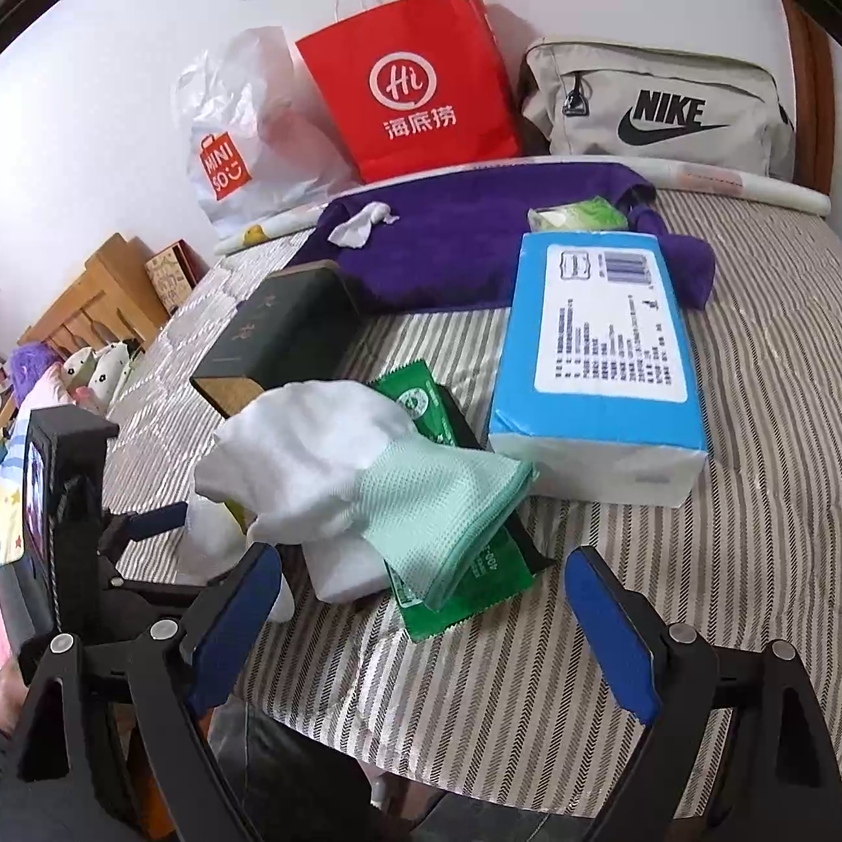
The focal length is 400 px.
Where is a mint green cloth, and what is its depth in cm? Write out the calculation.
Location: (431, 504)
Edges: (377, 458), (487, 541)
Span in pixels = sqrt((487 - 377)^2 + (541 - 458)^2) = 138 px
Physical span ≈ 5.4 cm
Distance = focal length * physical span / span in pixels = 400 * 5.4 / 138 = 15.7 cm
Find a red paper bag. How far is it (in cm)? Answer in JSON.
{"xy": [449, 106], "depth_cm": 36.3}
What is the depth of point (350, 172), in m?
0.489
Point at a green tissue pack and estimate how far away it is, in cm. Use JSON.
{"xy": [499, 574], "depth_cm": 15.2}
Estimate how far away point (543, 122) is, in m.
0.363
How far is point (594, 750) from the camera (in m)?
0.121
